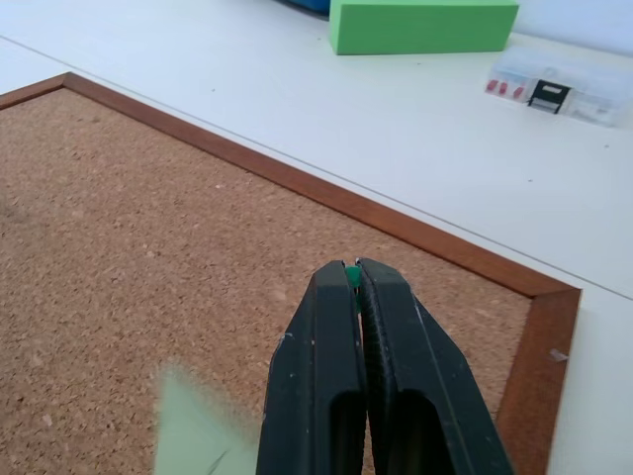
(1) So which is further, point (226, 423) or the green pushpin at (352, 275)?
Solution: point (226, 423)
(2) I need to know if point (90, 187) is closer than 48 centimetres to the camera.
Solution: yes
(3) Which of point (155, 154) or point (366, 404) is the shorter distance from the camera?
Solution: point (366, 404)
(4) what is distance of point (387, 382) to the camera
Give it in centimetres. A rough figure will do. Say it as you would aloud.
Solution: six centimetres
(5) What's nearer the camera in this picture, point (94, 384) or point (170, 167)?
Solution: point (94, 384)
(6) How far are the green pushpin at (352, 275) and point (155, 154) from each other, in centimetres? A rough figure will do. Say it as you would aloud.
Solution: twenty centimetres
